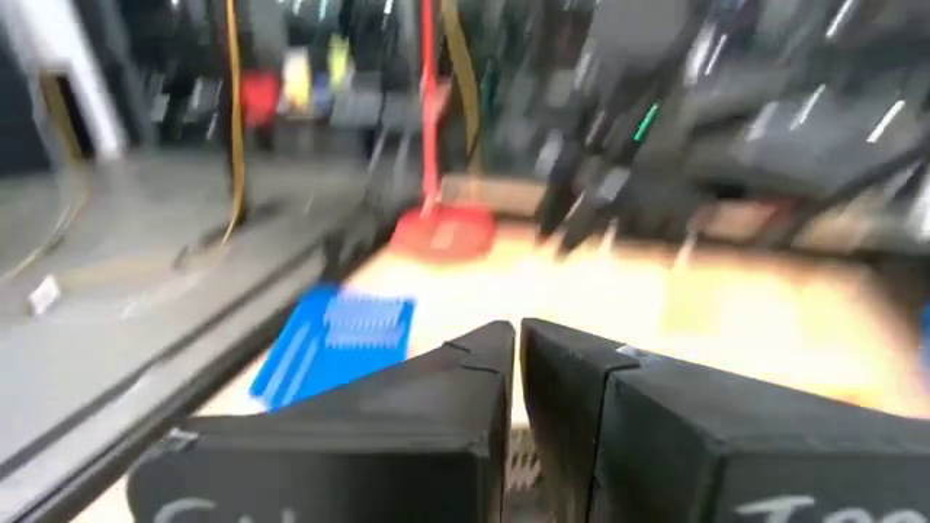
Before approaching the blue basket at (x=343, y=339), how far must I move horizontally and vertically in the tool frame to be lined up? The in-plane displacement from the gripper axis to the blue basket at (x=343, y=339) amounts to 12.5 cm to the left and 15.3 cm down.
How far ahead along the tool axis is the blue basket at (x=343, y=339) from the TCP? Looks like 28.1 cm.
